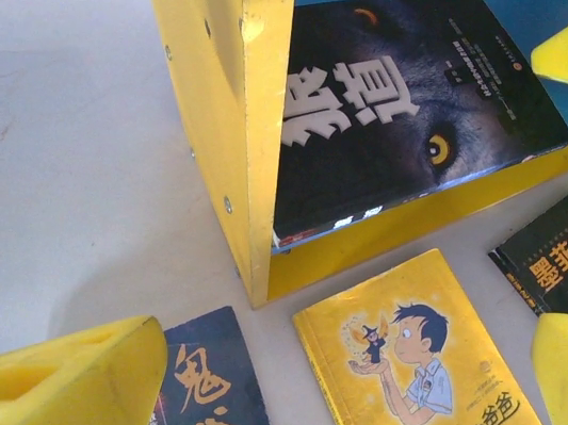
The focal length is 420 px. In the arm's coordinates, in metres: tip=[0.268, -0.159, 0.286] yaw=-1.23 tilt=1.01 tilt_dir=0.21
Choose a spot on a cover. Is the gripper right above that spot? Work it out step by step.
Cover: at (406, 359)
Where the gripper would land: (280, 405)
Gap right in the picture: about 0.099 m
Gap up in the picture: about 0.033 m
Picture right, in the arm's axes = (cos(yaw), sin(yaw)) = (cos(-1.23), sin(-1.23)) = (0.334, -0.942)
Picture up, in the arm's axes = (-sin(yaw), cos(yaw)) = (0.942, 0.334)
Move = gap right * picture right + gap up * picture up = 0.099 * (0.334, -0.942) + 0.033 * (0.942, 0.334) = (0.064, -0.082) m
Target = tip + move = (0.268, -0.159) + (0.064, -0.082) = (0.332, -0.241) m
Distance to move = sqrt(0.064^2 + (-0.082)^2) = 0.104 m
Lined up (within 0.02 m)? 0.104 >= 0.02, so no
